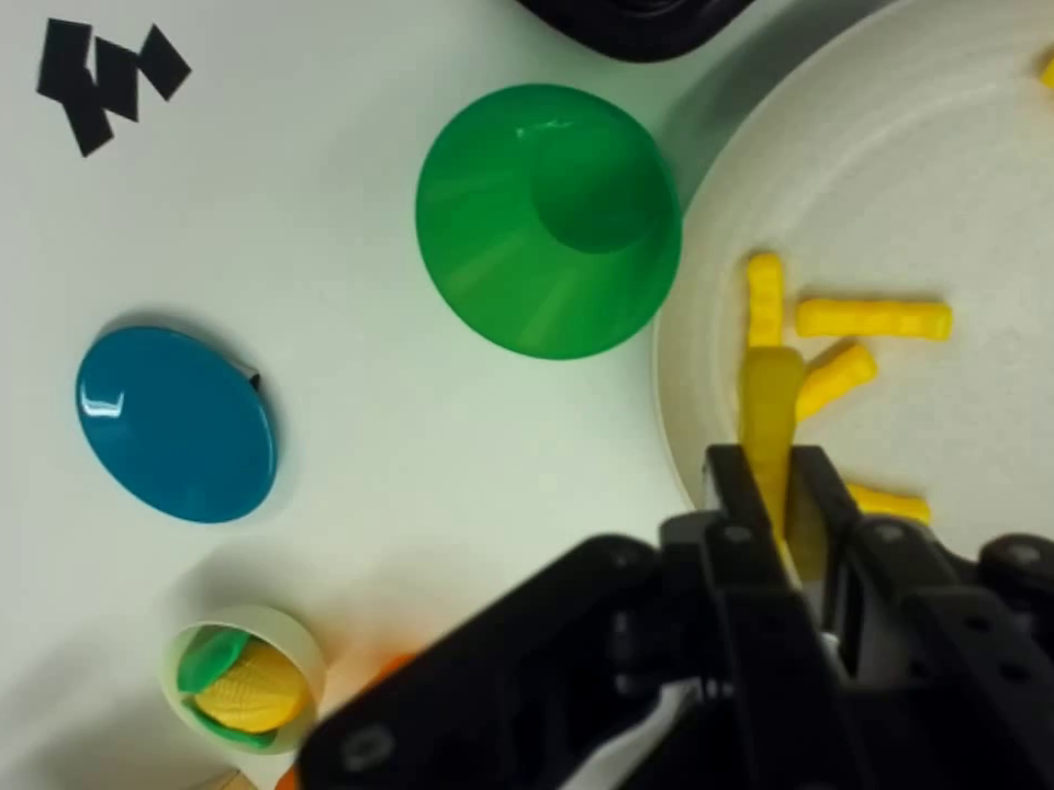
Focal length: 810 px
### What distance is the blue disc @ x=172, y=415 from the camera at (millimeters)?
I'd say 365 mm.

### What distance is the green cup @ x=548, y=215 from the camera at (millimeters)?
I'd say 303 mm.

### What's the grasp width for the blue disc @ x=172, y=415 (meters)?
Best guess: 0.10 m.

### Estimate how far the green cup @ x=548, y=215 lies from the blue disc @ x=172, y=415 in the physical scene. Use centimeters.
It's about 20 cm.

